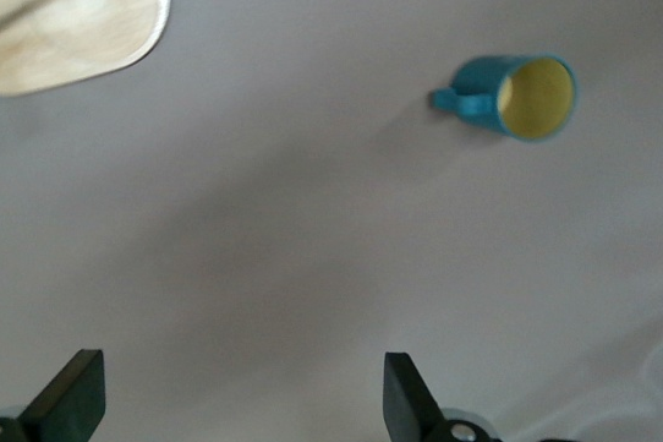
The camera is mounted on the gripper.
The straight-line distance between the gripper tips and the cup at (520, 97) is 43.6 centimeters.
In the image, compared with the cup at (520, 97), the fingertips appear lower.
